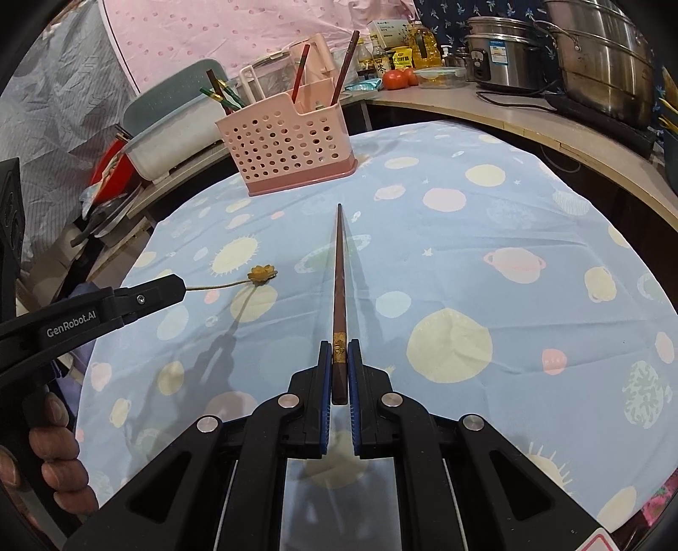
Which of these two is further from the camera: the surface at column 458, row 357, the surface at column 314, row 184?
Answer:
The surface at column 314, row 184.
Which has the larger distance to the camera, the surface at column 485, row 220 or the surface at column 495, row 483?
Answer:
The surface at column 485, row 220.
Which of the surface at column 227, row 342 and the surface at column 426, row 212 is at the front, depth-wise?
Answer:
The surface at column 227, row 342.
